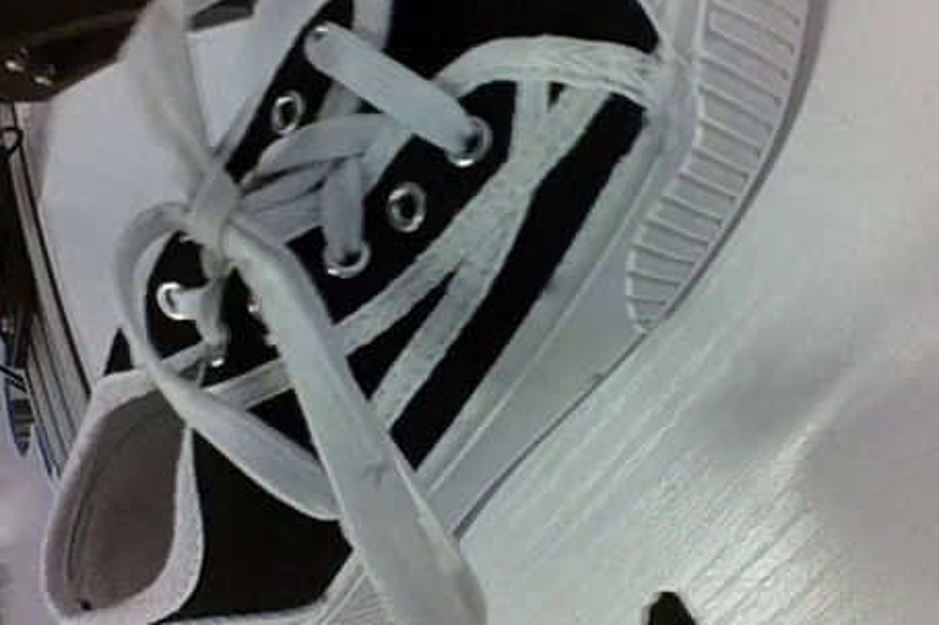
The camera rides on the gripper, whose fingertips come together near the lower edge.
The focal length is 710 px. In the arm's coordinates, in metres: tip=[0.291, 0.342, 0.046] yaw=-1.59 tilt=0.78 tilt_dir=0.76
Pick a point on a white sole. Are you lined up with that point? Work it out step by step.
White sole: pixel (739, 23)
Spot straight below the gripper: (699, 528)
Gap right in the picture: about 0.021 m
Gap up in the picture: about 0.088 m
Picture right, in the arm's axes = (cos(yaw), sin(yaw)) = (cos(-1.59), sin(-1.59)) = (-0.019, -1.000)
Picture up, in the arm's axes = (-sin(yaw), cos(yaw)) = (1.000, -0.019)
Move = gap right * picture right + gap up * picture up = 0.021 * (-0.019, -1.000) + 0.088 * (1.000, -0.019) = (0.088, -0.023) m
Goal = tip + move = (0.291, 0.342) + (0.088, -0.023) = (0.379, 0.319) m
Distance to move = sqrt(0.088^2 + (-0.023)^2) = 0.091 m
Lined up (within 0.02 m)? 0.091 >= 0.02, so no
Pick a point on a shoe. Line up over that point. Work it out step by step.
Shoe: pixel (498, 157)
Spot straight below the gripper: (699, 528)
Gap right in the picture: about -0.014 m
Gap up in the picture: about 0.069 m
Picture right, in the arm's axes = (cos(yaw), sin(yaw)) = (cos(-1.59), sin(-1.59)) = (-0.019, -1.000)
Picture up, in the arm's axes = (-sin(yaw), cos(yaw)) = (1.000, -0.019)
Move = gap right * picture right + gap up * picture up = -0.014 * (-0.019, -1.000) + 0.069 * (1.000, -0.019) = (0.069, 0.013) m
Goal = tip + move = (0.291, 0.342) + (0.069, 0.013) = (0.360, 0.355) m
Distance to move = sqrt(0.069^2 + 0.013^2) = 0.070 m
Lined up before moving (within 0.02 m)? 0.070 >= 0.02, so no
